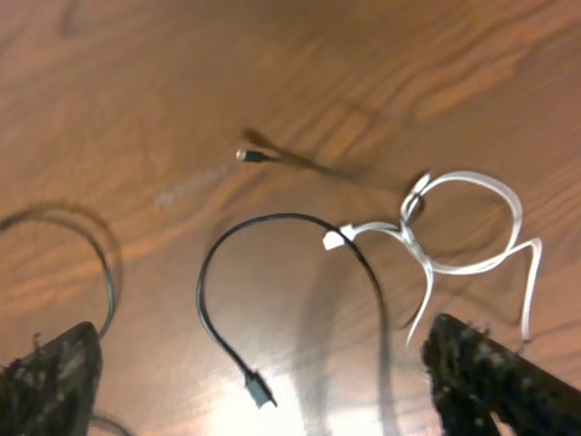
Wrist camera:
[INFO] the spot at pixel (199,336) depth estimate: 389 mm.
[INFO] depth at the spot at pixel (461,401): 83 mm.
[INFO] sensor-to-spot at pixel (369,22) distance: 392 mm.
